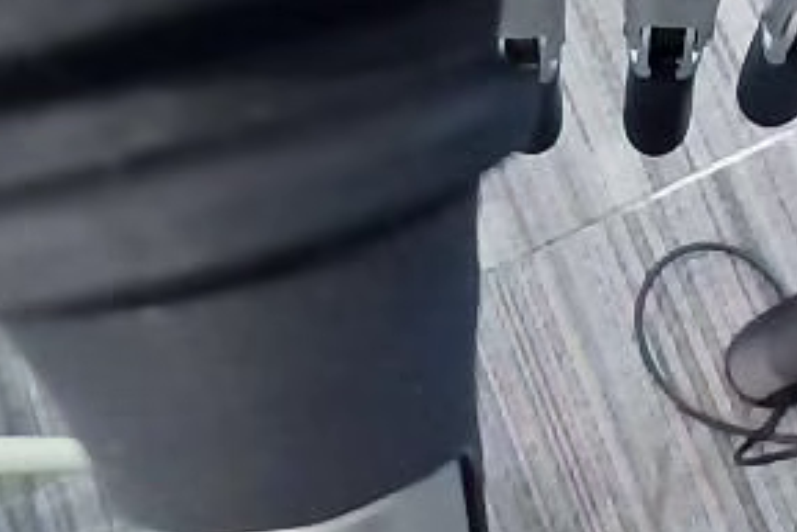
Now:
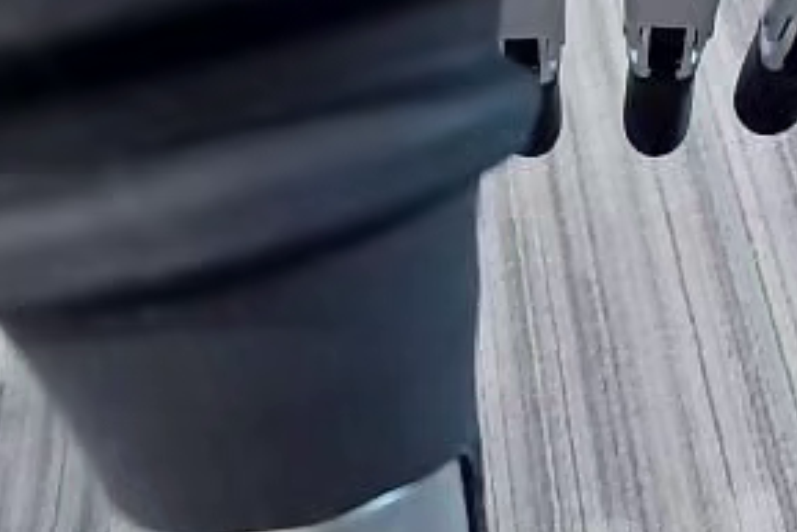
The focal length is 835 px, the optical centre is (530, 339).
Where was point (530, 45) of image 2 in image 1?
on the gripper
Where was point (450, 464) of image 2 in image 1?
on the gripper
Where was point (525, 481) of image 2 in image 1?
hidden
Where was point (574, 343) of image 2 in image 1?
hidden
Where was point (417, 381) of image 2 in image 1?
on the gripper
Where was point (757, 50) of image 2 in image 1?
on the gripper
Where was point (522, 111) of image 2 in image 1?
on the gripper
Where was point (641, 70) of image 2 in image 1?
on the gripper
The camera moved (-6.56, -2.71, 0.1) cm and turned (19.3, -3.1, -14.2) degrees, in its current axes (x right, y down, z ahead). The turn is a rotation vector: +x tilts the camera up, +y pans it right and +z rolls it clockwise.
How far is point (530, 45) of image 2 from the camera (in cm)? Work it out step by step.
In image 1: it moves with the camera, so can't triangulate
Depth ≈ 14.2 cm
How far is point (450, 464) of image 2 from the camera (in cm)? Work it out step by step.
In image 1: it moves with the camera, so can't triangulate
Depth ≈ 6.8 cm
